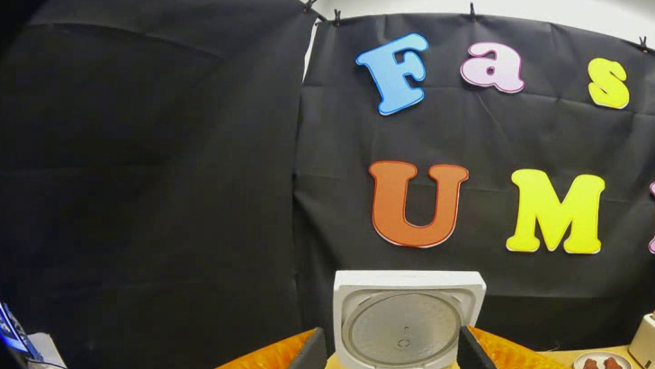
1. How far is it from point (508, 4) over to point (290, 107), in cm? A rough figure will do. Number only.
95
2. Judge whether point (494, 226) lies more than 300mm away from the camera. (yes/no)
Yes
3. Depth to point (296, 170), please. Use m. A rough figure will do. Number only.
1.00
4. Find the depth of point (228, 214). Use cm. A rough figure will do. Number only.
79
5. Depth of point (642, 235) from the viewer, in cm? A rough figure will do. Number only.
48
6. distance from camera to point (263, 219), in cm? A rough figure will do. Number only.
89
